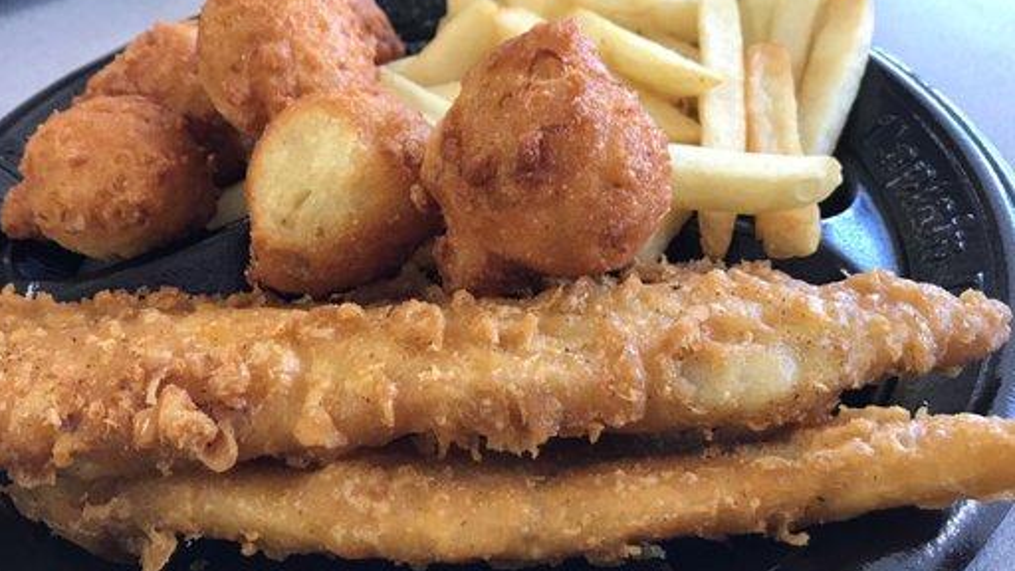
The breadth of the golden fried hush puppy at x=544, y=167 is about 5 cm.
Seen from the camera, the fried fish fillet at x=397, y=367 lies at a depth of 30 cm.
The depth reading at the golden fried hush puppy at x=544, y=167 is 30 cm.
